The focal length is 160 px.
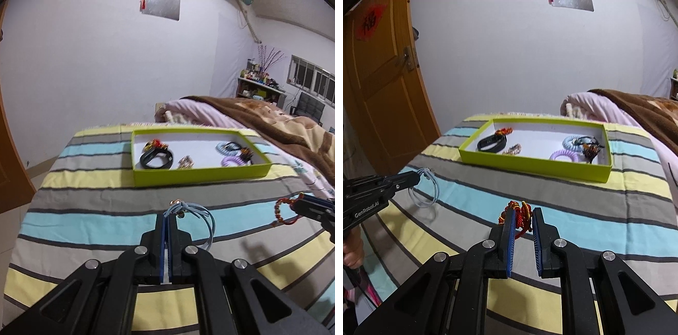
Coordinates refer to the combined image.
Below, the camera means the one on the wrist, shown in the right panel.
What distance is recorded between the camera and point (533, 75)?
1128mm

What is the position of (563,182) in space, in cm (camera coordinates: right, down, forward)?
(8.0, 2.3, 23.4)

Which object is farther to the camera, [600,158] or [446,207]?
[600,158]

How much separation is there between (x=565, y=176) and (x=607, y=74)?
1.471m

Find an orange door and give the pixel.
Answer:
(381, 85)

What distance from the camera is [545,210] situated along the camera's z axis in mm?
202

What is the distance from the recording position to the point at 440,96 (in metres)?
1.180

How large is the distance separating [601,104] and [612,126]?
0.748 ft

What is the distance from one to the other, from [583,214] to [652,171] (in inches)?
6.89

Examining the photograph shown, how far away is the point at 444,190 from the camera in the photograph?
26.7 centimetres

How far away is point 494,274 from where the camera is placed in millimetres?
60

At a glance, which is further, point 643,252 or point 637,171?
point 637,171

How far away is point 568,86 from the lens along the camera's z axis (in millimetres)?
1186

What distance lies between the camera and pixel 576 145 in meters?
0.291

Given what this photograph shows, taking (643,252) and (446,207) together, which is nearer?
(643,252)

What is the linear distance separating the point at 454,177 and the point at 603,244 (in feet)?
0.891

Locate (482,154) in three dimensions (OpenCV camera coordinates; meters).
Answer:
(-0.050, -0.023, 0.282)

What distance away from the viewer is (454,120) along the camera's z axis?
1.333m
